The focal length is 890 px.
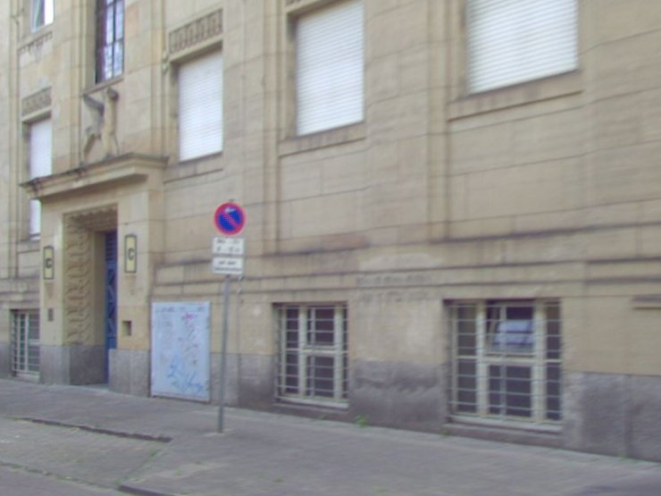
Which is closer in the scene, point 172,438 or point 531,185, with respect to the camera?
point 531,185

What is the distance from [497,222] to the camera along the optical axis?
10.1m

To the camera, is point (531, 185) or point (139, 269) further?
point (139, 269)

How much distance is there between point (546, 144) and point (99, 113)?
10.3m

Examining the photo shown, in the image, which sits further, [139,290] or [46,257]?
[46,257]

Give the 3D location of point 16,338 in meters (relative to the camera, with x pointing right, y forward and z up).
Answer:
(-7.06, 20.56, -2.00)

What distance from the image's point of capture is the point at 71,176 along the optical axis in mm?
17190

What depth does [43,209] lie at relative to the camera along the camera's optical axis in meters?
19.0

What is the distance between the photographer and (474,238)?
10.1 meters

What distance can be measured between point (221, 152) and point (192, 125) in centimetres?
100

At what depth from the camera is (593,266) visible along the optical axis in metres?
8.85

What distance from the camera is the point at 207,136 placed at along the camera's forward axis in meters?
15.3

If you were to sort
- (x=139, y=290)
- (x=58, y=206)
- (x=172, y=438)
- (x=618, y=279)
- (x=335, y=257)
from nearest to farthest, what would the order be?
(x=618, y=279) < (x=172, y=438) < (x=335, y=257) < (x=139, y=290) < (x=58, y=206)

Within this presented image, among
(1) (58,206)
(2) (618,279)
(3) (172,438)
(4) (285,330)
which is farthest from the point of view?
(1) (58,206)

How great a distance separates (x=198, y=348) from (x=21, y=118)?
364 inches

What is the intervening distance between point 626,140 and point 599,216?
773mm

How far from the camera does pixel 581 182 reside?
925 centimetres

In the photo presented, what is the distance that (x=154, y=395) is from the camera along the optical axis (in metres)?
15.2

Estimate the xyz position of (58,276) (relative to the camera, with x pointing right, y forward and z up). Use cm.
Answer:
(-542, 1829, -58)

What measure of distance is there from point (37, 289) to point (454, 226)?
1164 cm

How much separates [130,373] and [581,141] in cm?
958

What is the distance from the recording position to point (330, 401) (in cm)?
1201

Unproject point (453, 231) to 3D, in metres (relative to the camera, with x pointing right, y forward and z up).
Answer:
(1.48, 10.58, 0.19)
